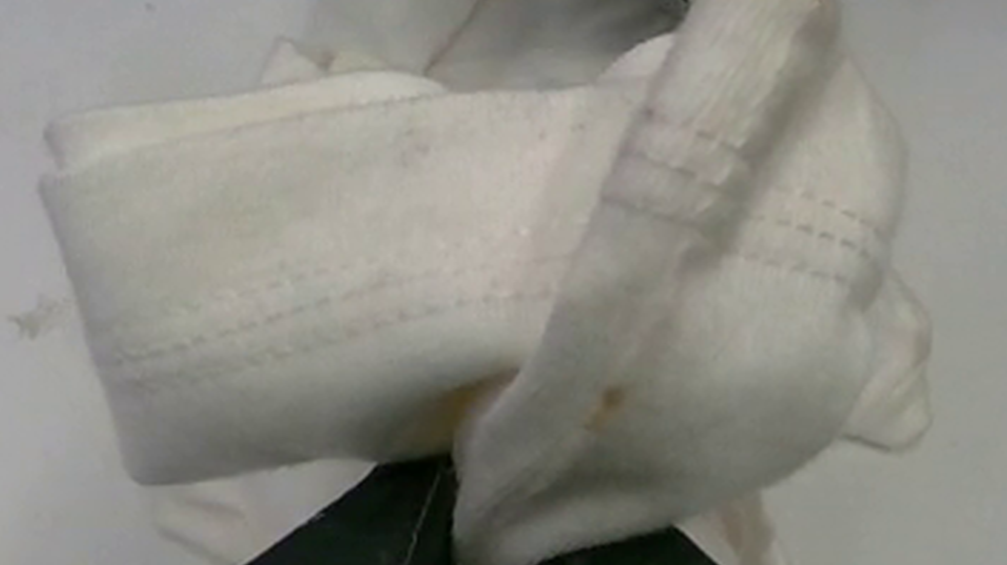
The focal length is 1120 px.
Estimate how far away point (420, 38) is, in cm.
44.9
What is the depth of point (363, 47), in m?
0.445
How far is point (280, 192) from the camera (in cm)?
9.3
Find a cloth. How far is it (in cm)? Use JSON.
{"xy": [614, 289], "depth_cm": 8.6}
